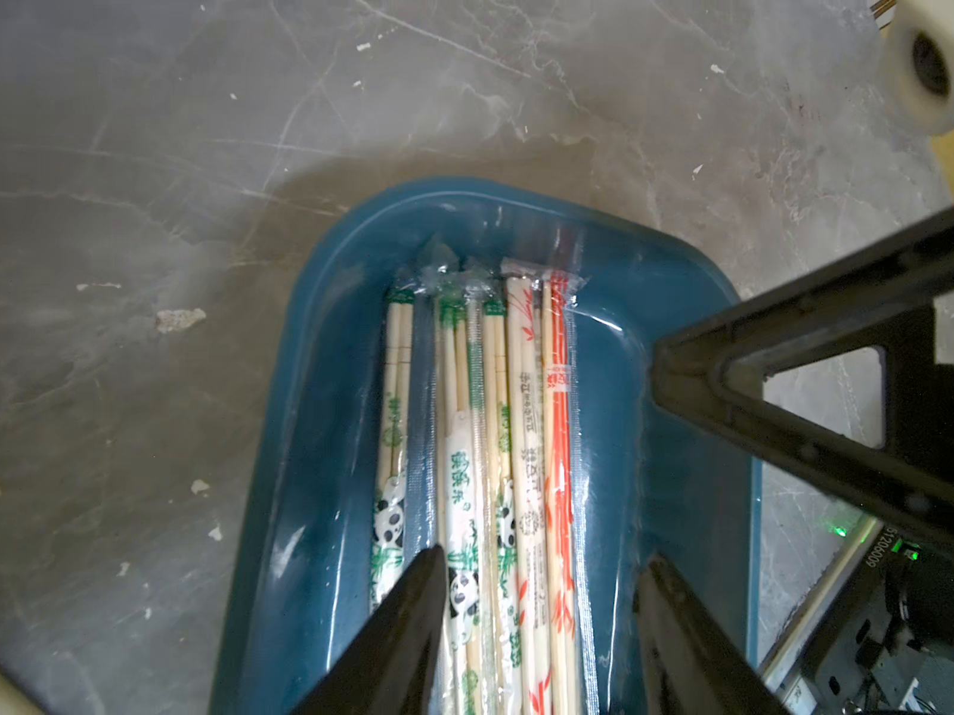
Operator: In the photo, does the storage box at (616,260) sit to the right or to the left of the fingertips?
Robot: right
Operator: In this photo, which way must the storage box at (616,260) travel vertically to reach the paired disposable chopsticks at (530,434): up or down?
Robot: down
